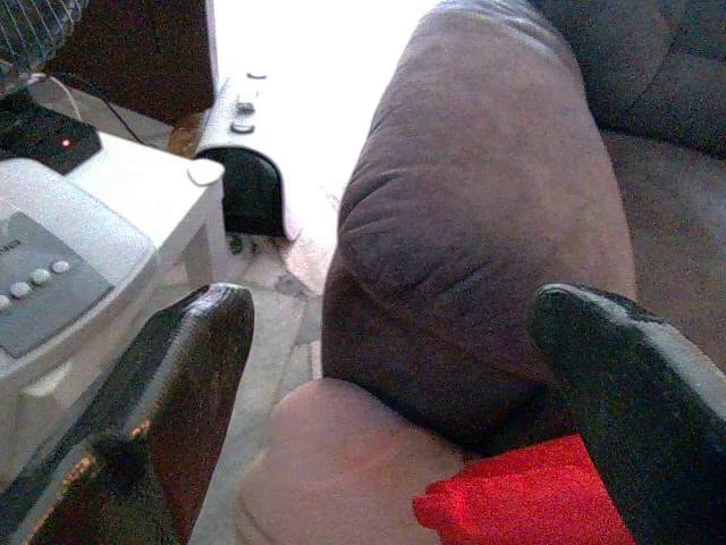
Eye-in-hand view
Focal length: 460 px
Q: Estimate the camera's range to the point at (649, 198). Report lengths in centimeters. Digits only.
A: 58
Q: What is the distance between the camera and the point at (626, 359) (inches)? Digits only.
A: 3
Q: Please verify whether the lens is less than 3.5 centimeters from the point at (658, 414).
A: no
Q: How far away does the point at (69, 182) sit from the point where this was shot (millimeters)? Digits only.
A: 509
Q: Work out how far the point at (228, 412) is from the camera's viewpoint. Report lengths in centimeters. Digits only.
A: 9
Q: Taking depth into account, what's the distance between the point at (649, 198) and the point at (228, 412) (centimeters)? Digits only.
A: 64
